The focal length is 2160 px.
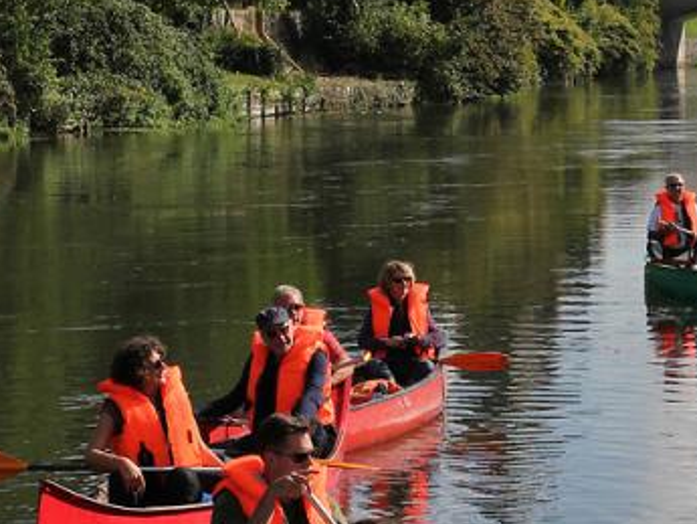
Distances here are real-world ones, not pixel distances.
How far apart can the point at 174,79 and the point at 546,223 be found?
88.4ft

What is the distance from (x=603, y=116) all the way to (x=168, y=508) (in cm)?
5693

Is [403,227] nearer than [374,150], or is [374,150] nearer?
[403,227]

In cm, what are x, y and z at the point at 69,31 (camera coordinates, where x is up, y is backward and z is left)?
(612, -5739, 741)

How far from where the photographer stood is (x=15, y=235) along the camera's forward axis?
111 ft

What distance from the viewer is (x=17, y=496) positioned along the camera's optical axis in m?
16.6

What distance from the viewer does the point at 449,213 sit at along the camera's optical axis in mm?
38010

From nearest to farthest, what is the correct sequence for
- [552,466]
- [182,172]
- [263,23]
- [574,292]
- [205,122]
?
[552,466] < [574,292] < [182,172] < [205,122] < [263,23]

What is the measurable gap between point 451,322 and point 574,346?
219 cm

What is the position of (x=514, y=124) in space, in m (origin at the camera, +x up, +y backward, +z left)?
(4.16, -65.30, -5.02)

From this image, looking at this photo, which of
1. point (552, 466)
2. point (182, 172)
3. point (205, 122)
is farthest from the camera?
point (205, 122)

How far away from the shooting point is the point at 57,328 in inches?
974

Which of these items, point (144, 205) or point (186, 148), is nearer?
point (144, 205)

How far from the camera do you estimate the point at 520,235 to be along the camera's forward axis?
3450 cm

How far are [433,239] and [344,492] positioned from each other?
16.9 m

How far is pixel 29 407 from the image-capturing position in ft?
65.9

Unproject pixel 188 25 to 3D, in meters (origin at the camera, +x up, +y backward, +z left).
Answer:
(7.90, -72.14, 5.34)

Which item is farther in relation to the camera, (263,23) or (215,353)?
(263,23)

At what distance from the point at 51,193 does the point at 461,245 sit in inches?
410

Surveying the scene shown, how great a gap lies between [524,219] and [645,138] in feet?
70.8

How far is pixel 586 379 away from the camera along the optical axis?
21702mm

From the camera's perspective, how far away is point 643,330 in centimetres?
2483

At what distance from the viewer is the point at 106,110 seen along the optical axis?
58.7 m
